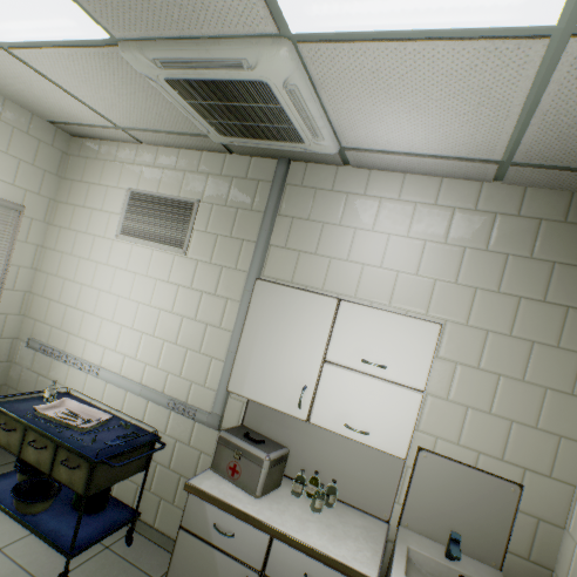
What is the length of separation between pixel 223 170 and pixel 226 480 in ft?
7.94

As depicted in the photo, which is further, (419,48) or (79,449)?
(79,449)

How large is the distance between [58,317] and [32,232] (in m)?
0.90

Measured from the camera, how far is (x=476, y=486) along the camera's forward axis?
229 centimetres

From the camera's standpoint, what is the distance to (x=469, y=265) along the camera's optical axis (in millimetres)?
2483

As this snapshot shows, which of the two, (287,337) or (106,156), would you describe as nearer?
(287,337)

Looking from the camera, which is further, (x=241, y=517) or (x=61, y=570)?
(x=61, y=570)

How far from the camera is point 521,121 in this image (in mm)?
1819

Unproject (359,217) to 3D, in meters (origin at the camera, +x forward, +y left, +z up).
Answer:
(2.78, -0.52, 0.52)

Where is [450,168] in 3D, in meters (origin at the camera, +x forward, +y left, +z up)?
(2.44, -1.03, 0.76)

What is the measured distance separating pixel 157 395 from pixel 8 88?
278 centimetres

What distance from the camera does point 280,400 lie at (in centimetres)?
237

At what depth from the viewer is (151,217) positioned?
11.3ft

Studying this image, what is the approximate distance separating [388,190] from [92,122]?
265 centimetres

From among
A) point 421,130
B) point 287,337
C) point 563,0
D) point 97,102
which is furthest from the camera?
point 97,102

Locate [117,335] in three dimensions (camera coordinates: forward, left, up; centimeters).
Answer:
(342, 158, -44)

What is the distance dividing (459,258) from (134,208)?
282cm

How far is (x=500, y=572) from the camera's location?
7.09 feet

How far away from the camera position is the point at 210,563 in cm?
223

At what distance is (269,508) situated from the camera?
7.36 ft

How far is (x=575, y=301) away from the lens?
7.42 feet

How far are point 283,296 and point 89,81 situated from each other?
1946mm

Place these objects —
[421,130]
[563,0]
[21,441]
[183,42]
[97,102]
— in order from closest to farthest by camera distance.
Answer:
1. [563,0]
2. [183,42]
3. [421,130]
4. [21,441]
5. [97,102]
